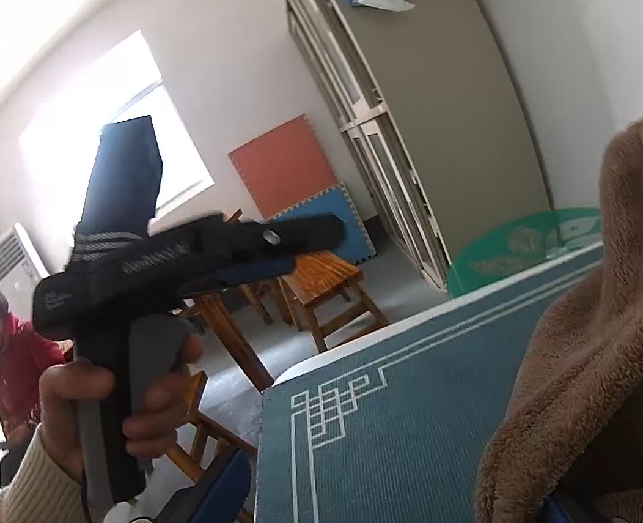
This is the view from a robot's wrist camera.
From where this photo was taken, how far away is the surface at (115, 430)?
15.0 centimetres

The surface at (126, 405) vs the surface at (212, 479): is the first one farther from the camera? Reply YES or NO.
YES

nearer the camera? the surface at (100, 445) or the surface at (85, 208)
the surface at (100, 445)

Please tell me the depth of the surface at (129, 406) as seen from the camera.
15.9 centimetres

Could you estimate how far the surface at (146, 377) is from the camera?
16.4 centimetres

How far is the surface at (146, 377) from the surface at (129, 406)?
1.7 centimetres

